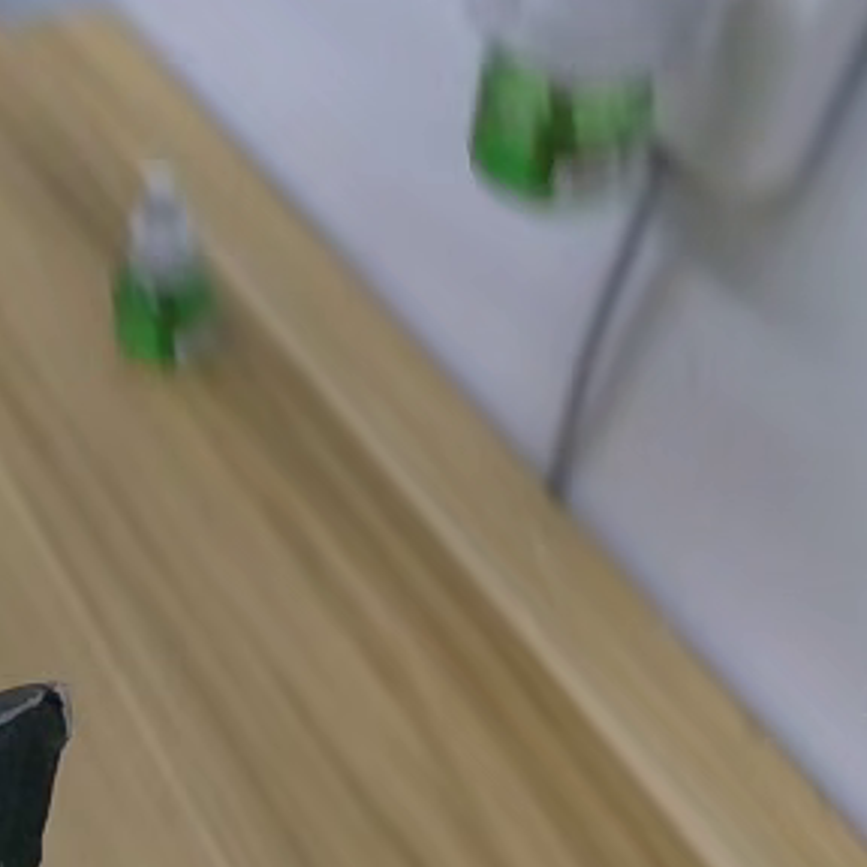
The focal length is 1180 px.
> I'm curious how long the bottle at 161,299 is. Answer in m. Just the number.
0.081
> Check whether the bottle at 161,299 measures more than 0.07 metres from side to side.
no
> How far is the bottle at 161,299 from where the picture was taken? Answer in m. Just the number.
0.485
